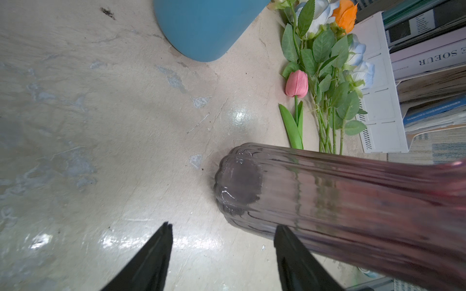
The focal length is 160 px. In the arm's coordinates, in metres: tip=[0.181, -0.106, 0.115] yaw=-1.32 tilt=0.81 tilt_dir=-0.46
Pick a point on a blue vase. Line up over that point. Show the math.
Blue vase: pixel (203, 26)
Spot straight below the gripper: (173, 199)
Gap right in the image ≈ 0.005 m
Gap up in the image ≈ 0.156 m
Image right, in the arm's axes = (cos(yaw), sin(yaw)) = (cos(-1.32), sin(-1.32)) = (0.248, -0.969)
Image up, in the arm's axes = (-sin(yaw), cos(yaw)) = (0.969, 0.248)
Move = gap right · image right + gap up · image up = 0.005 · (0.248, -0.969) + 0.156 · (0.969, 0.248) = (0.152, 0.034) m
Goal = tip + move = (0.181, -0.106) + (0.152, 0.034) = (0.333, -0.072) m
Distance to move = √(0.152² + 0.034²) = 0.156 m
Lined up to begin with (within 0.02 m)? 0.156 ≥ 0.02, so no
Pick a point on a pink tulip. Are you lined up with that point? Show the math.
Pink tulip: pixel (296, 83)
Spot straight below the gripper: (173, 199)
Gap right in the image ≈ 0.193 m
Gap up in the image ≈ 0.162 m
Image right, in the arm's axes = (cos(yaw), sin(yaw)) = (cos(-1.32), sin(-1.32)) = (0.248, -0.969)
Image up, in the arm's axes = (-sin(yaw), cos(yaw)) = (0.969, 0.248)
Move = gap right · image right + gap up · image up = 0.193 · (0.248, -0.969) + 0.162 · (0.969, 0.248) = (0.205, -0.147) m
Goal = tip + move = (0.181, -0.106) + (0.205, -0.147) = (0.386, -0.253) m
Distance to move = √(0.205² + (-0.147)²) = 0.252 m
Lined up (within 0.02 m)? 0.252 ≥ 0.02, so no
